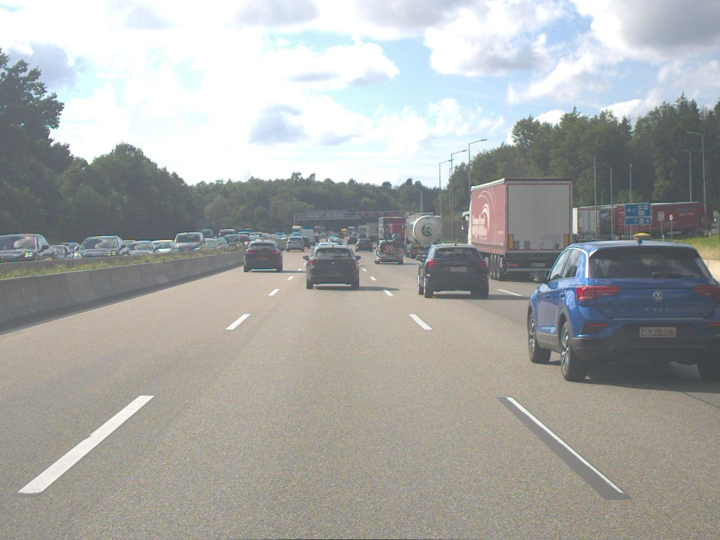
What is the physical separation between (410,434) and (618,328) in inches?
144

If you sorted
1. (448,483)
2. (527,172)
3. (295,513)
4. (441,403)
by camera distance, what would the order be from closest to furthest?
(295,513) → (448,483) → (441,403) → (527,172)

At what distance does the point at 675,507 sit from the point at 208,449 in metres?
3.78

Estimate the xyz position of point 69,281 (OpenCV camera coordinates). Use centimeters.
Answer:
(-655, 25, 3464)

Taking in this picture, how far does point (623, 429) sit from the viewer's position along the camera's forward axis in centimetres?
1275

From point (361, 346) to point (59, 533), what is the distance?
48.4ft

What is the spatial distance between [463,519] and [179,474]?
2298 millimetres

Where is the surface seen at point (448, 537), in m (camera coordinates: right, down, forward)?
(0.46, 1.37, 7.98)

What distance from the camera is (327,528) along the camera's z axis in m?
8.26

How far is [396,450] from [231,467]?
1.44 metres

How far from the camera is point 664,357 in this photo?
1510 cm

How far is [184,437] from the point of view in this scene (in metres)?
12.1

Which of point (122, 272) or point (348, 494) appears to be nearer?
point (348, 494)

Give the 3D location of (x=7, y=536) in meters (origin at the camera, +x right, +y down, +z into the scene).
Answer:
(-1.82, 1.37, 7.97)

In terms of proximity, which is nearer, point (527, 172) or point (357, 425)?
point (357, 425)

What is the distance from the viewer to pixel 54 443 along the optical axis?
38.5 feet

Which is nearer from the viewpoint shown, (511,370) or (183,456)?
(183,456)

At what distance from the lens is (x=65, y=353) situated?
20.9 metres

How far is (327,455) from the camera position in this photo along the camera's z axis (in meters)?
11.1

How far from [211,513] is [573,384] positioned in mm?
8706

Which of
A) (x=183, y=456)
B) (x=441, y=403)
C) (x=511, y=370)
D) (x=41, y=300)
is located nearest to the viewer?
(x=183, y=456)

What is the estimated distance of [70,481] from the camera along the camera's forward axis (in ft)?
32.2

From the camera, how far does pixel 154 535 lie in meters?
7.98
